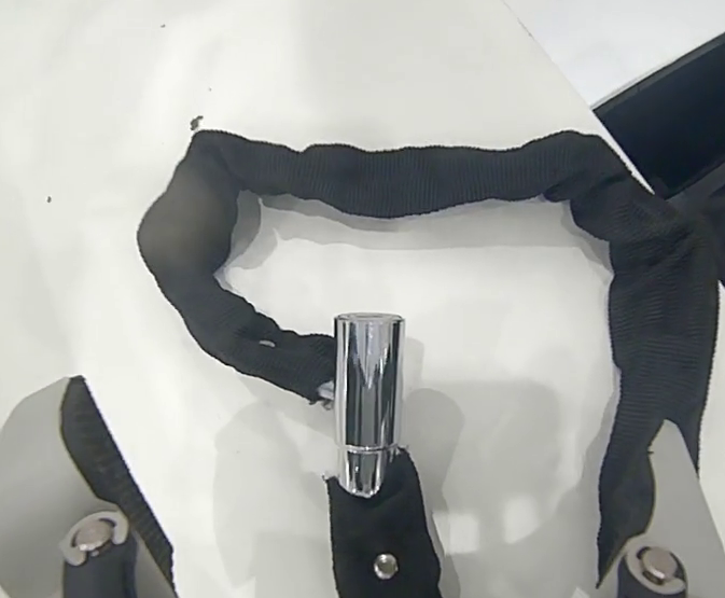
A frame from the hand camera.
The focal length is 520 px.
checking depth order, the surface at (13, 130) or the surface at (298, 593) nearer the camera?
=> the surface at (298, 593)
What distance separates the surface at (622, 445) from the camera (centimetres)?
=> roughly 13.6 cm
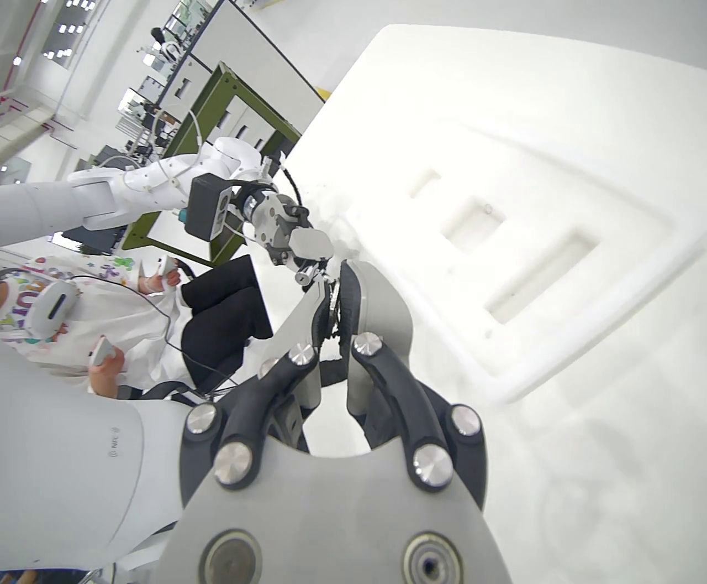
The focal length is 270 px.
checking depth order, the surface at (491, 494) or the surface at (315, 142) nearer the camera?
=> the surface at (491, 494)
What distance separates the surface at (544, 186) from the camera (centimetres)?
=> roughly 23.2 cm
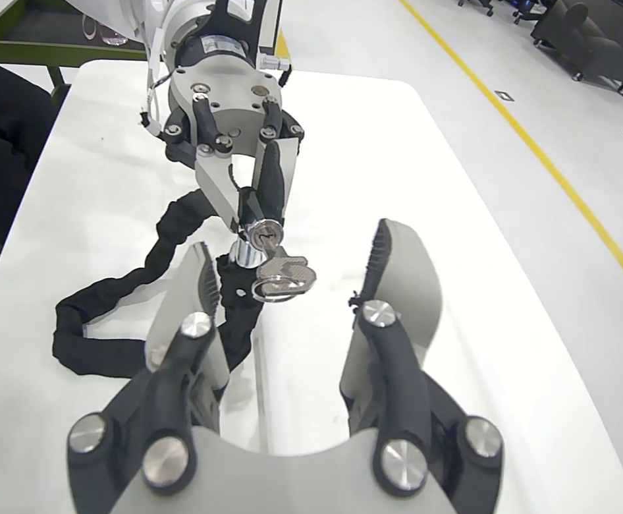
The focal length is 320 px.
checking depth order, the surface at (315, 23) or the surface at (91, 241) nearer the camera?
=> the surface at (91, 241)
What distance separates the surface at (46, 7) from the camera (centimetres)?
=> roughly 78.3 cm
